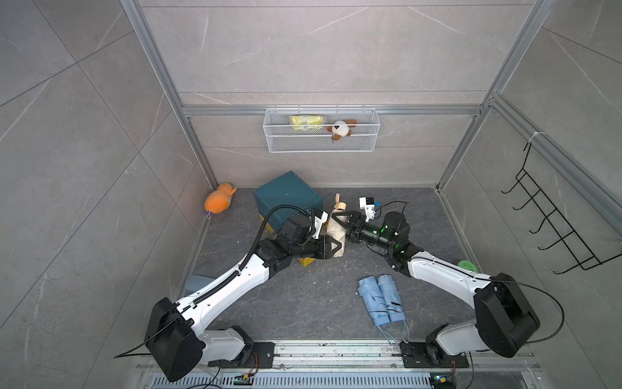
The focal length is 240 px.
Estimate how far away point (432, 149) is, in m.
1.10
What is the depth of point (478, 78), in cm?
86.1
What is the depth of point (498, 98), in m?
0.86
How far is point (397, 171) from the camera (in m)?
1.20
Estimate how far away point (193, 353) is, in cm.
42.4
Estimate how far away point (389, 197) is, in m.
1.19
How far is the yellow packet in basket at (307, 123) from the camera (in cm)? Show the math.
Physical size ≈ 12.7 cm
Edge pixels: (290, 123), (324, 123)
Size in the image = 324 - 290 = 34 px
Depth = focal length × physical size / size in the image = 240 × 12.7 / 34 = 89.6 cm
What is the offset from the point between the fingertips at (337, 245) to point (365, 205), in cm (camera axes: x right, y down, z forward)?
9.0, -12.8, 0.2
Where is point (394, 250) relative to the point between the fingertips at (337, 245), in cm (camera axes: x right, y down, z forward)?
15.0, -0.1, -9.6
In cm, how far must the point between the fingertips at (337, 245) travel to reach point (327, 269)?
23.2
